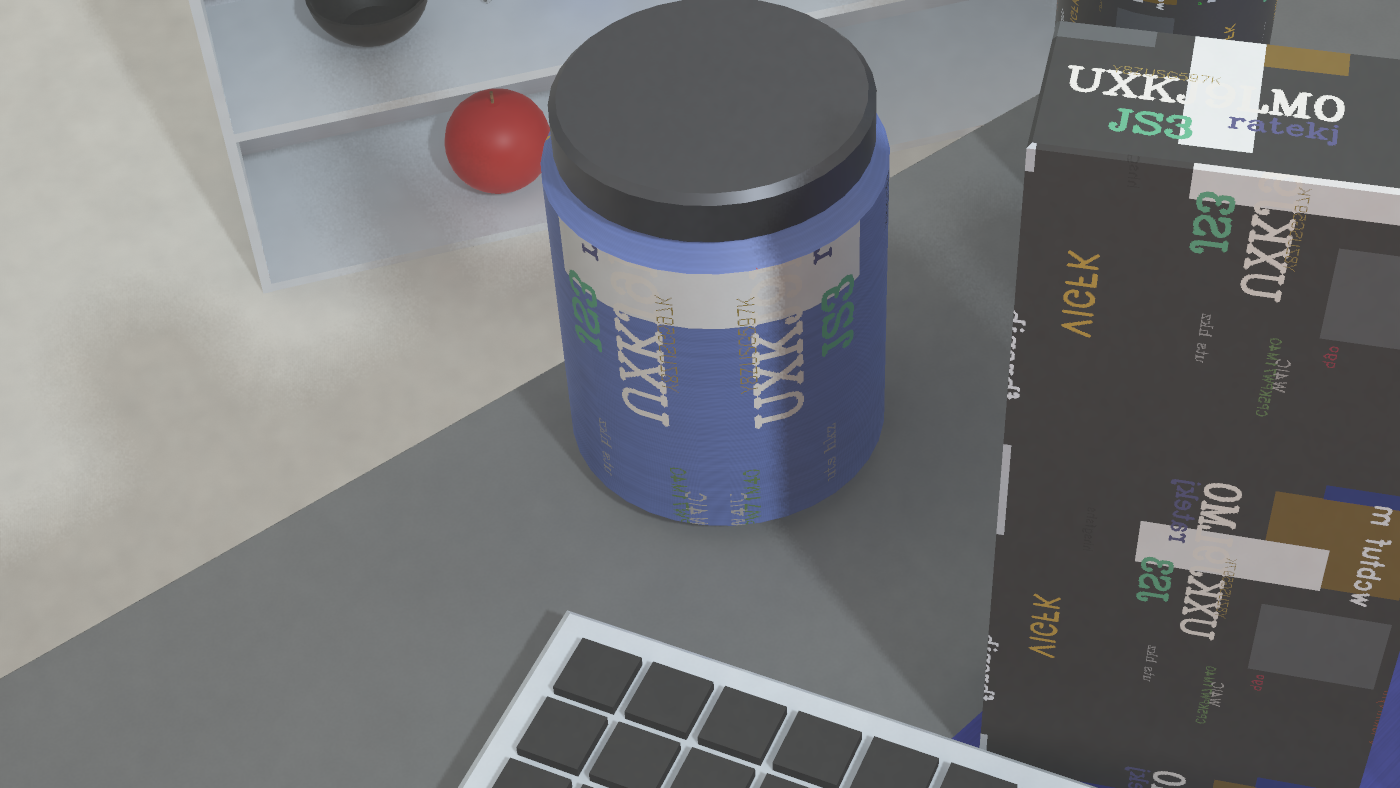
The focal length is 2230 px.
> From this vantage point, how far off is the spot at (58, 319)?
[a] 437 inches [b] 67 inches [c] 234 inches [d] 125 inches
b
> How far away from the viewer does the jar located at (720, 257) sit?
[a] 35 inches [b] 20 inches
b
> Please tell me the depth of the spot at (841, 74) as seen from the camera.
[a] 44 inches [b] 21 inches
b
